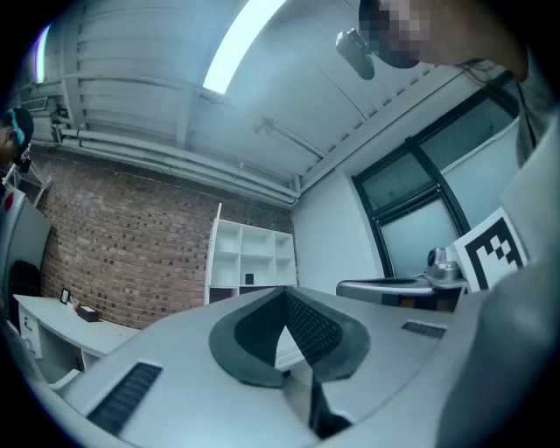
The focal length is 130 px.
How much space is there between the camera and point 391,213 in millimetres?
1258

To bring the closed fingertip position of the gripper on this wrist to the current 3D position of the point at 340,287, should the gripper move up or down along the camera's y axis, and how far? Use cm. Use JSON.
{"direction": "down", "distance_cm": 2.3}

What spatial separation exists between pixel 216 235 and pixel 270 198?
100.7cm

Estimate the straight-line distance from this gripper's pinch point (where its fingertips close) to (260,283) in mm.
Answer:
1563

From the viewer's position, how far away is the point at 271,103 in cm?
114.0

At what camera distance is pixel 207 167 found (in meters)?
1.456

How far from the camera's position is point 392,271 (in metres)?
1.092

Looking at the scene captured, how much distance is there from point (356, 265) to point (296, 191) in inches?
53.02

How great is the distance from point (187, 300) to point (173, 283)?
224 millimetres

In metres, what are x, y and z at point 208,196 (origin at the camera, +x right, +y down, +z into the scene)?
(-0.987, -0.356, 1.631)

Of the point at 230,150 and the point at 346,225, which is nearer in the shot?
the point at 346,225

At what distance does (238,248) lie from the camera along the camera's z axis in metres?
1.317

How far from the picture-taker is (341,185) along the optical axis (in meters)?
1.618

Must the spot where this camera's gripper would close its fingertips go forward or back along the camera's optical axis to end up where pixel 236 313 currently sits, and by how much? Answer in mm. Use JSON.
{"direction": "back", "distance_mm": 45}

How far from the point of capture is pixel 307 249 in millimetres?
1902

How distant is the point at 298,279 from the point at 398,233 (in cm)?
146.7

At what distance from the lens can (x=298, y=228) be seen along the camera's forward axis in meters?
2.175

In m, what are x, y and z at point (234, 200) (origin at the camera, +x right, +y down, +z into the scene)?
(-0.683, -0.320, 1.847)

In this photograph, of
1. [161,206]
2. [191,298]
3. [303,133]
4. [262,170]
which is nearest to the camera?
[191,298]

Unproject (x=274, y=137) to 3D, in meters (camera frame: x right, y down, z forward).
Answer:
(-0.097, -1.101, 1.533)

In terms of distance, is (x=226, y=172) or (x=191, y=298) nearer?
(x=191, y=298)

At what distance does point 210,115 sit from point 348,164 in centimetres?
182.6

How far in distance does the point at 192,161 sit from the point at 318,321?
6.267 feet

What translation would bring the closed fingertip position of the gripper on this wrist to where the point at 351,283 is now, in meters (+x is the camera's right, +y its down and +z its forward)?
(0.071, 0.015, 0.022)

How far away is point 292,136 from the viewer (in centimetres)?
150.0

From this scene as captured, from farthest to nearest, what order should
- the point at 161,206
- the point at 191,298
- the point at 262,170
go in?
the point at 262,170, the point at 161,206, the point at 191,298
